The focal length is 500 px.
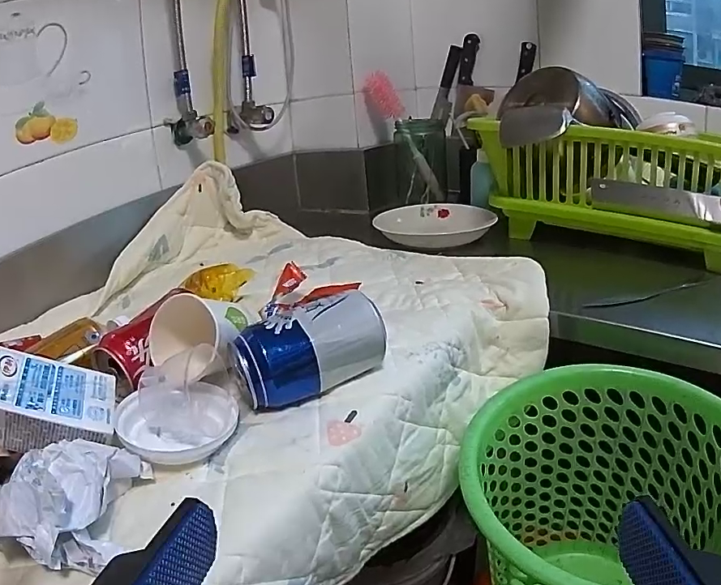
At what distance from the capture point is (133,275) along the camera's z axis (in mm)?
672

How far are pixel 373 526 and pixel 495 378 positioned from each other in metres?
0.205

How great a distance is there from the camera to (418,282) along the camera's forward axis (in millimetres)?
567

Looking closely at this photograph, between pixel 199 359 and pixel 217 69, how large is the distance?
604mm

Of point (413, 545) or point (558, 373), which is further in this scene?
point (413, 545)

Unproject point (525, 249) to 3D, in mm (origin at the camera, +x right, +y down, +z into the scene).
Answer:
(228, -63, 672)

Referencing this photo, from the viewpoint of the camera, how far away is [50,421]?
286 mm

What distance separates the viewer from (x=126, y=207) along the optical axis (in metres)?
0.704

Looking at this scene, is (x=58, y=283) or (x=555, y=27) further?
(x=555, y=27)

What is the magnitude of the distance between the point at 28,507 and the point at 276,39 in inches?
35.46

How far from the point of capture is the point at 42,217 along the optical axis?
0.601 metres

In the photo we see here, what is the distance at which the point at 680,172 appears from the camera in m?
0.539

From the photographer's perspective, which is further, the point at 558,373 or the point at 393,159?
the point at 393,159

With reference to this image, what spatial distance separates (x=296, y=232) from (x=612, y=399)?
1.792 feet

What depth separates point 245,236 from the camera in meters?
0.810

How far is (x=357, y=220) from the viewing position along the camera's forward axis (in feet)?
2.932

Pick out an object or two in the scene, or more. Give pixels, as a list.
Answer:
- empty green perforated plastic basket (618, 508)

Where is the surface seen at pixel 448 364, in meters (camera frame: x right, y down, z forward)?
(0.080, 0.064, 0.443)
